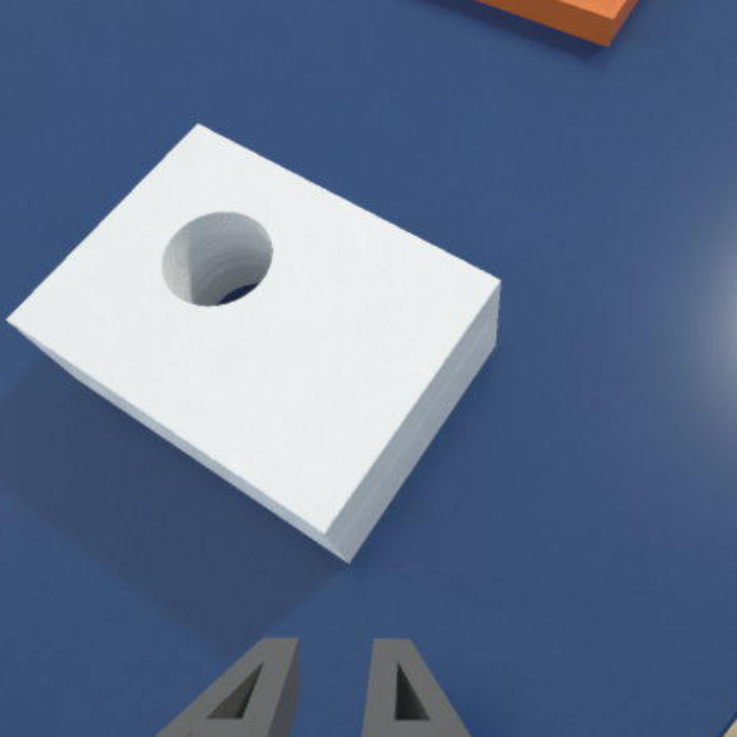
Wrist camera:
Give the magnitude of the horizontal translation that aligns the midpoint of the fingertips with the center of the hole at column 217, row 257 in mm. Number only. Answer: 160
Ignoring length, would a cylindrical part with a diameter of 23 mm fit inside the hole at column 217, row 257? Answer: Yes
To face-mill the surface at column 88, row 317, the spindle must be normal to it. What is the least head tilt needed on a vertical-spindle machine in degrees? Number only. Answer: 0
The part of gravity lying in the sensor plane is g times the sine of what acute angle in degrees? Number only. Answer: 26
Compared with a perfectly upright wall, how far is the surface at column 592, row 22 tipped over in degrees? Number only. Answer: 0
